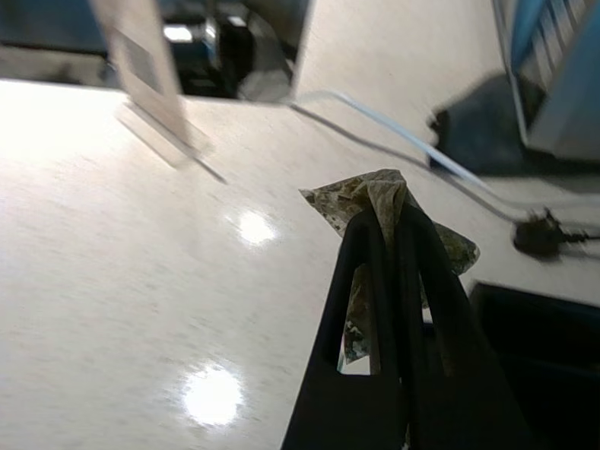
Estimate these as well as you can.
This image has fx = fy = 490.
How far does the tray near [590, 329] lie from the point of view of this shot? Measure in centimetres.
28.2 centimetres
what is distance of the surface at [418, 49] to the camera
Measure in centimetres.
55.1 centimetres
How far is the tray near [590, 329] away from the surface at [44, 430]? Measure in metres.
0.353 metres
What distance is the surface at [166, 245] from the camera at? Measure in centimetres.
40.8 centimetres
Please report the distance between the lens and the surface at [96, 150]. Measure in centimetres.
47.1 centimetres
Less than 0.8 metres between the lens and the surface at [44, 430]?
yes
